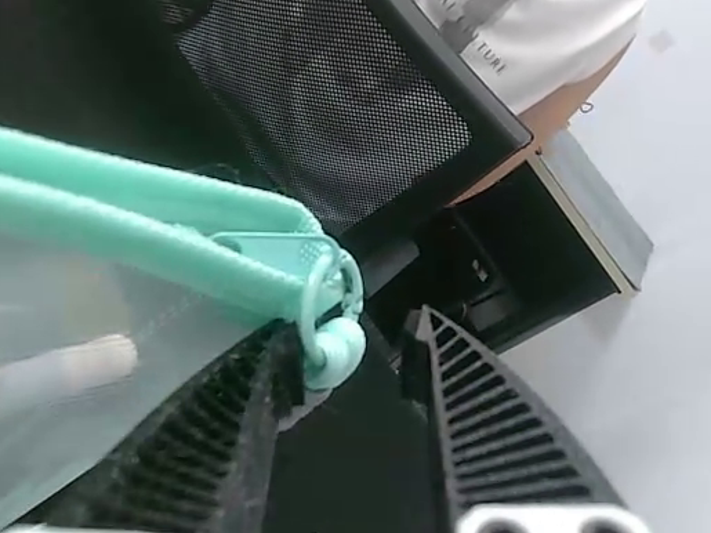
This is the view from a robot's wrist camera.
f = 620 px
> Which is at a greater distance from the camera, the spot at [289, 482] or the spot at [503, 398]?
spot at [289, 482]
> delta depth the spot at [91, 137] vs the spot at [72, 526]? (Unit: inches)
12.8
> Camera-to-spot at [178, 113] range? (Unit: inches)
18.9
